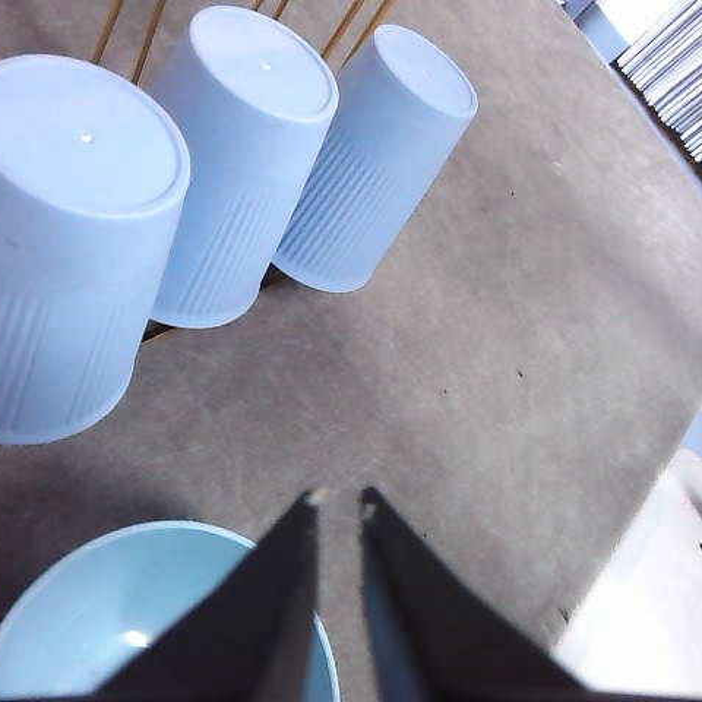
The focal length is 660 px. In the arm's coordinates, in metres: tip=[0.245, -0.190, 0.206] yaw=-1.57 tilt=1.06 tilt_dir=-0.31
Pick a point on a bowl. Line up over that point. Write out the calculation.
Bowl: at (141, 631)
Spot straight below the gripper: (113, 681)
Offset right in the picture ≈ 0.004 m
Offset up in the picture ≈ 0.015 m
Picture right, in the arm's axes = (cos(yaw), sin(yaw)) = (cos(-1.57), sin(-1.57)) = (0.001, -1.000)
Picture up, in the arm's axes = (-sin(yaw), cos(yaw)) = (1.000, 0.001)
Move = offset right × picture right + offset up × picture up = 0.004 × (0.001, -1.000) + 0.015 × (1.000, 0.001) = (0.015, -0.004) m
New position = tip + move = (0.245, -0.190) + (0.015, -0.004) = (0.260, -0.194) m
Distance to move = √(0.015² + (-0.004)²) = 0.016 m
Lined up to begin with (within 0.02 m)? 0.016 < 0.02, so yes
